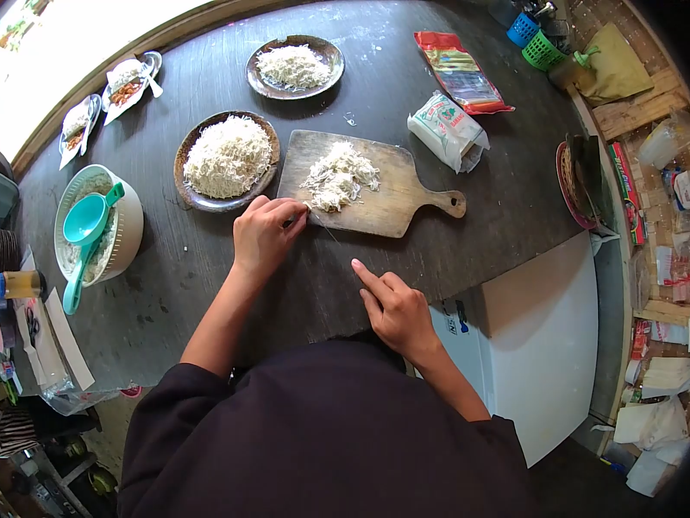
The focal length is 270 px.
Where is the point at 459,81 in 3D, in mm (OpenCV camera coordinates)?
(266, -396, 454)

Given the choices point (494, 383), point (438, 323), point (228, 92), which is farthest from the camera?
point (438, 323)

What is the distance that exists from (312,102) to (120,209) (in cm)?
37.0

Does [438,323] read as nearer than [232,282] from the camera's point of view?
No

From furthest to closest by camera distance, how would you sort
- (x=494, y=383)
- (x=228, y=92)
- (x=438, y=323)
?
(x=438, y=323) → (x=494, y=383) → (x=228, y=92)

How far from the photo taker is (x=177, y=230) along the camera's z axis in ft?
1.29

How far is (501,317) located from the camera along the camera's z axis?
1.810 feet

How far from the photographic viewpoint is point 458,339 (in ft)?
2.36

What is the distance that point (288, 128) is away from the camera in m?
0.41

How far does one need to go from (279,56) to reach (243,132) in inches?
7.19

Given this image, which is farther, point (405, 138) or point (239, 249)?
point (405, 138)

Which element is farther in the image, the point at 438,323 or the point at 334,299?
the point at 438,323

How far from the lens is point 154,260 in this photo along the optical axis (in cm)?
38.6

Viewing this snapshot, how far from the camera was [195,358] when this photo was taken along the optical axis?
0.987ft

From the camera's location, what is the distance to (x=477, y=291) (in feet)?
1.83

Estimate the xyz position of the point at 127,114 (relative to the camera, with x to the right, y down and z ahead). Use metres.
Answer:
(-0.485, -0.343, 0.381)

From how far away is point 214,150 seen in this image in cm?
35.5

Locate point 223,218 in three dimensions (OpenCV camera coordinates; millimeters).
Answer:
(-198, -69, 400)

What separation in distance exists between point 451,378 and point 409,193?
0.29m

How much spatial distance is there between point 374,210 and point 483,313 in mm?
369

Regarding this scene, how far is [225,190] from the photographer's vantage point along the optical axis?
0.38m

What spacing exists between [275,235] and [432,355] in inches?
10.48

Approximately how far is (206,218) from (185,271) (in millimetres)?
98
